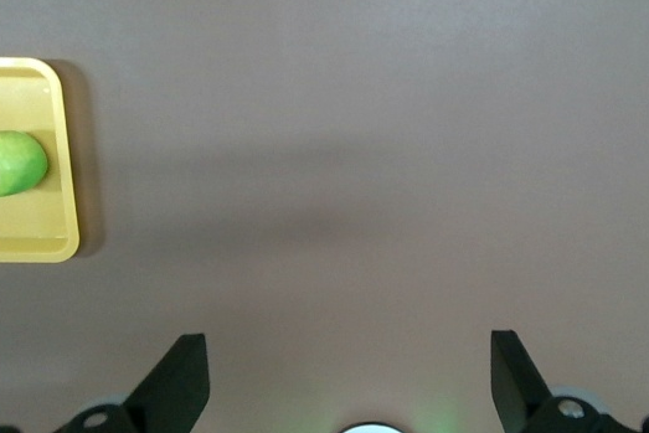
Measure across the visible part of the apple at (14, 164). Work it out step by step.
Physical span ≈ 7.5 cm
Edge pixels: (14, 132), (14, 192)
Span in the image = 192 - 132 = 60 px
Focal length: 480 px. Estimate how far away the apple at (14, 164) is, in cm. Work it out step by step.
Distance from the camera = focal length * physical span / span in the image = 480 * 7.5 / 60 = 60.0 cm
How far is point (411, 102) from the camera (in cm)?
61.3
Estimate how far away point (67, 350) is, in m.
0.691
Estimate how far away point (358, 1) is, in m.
0.587
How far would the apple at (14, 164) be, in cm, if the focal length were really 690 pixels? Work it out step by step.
Distance from the camera = focal length * physical span / span in the image = 690 * 7.5 / 60 = 86.2 cm
